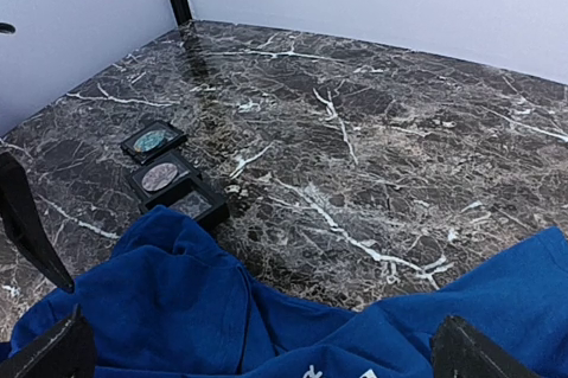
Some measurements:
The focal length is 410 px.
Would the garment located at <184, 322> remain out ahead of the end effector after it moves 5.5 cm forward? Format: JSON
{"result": true}
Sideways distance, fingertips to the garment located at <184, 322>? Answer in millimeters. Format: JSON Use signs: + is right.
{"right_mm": -61}
